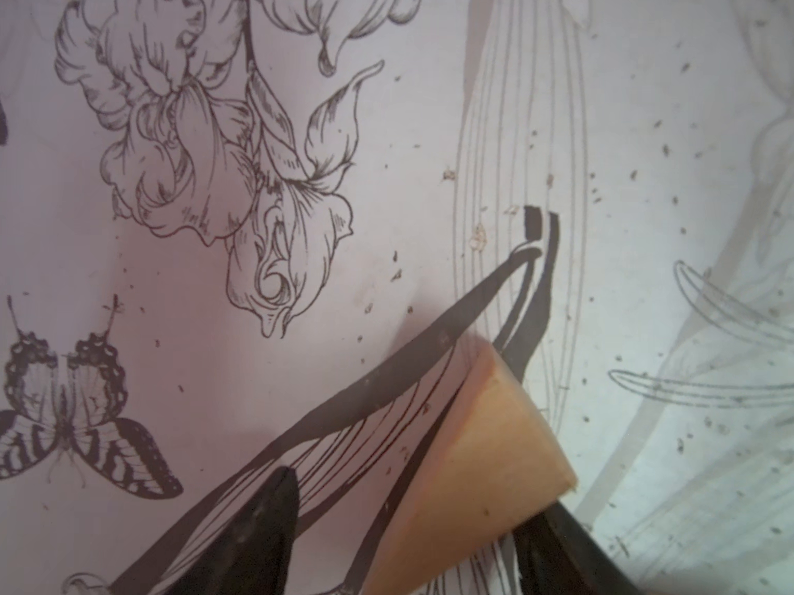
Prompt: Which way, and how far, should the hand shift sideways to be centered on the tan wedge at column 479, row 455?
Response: 1.5 cm right

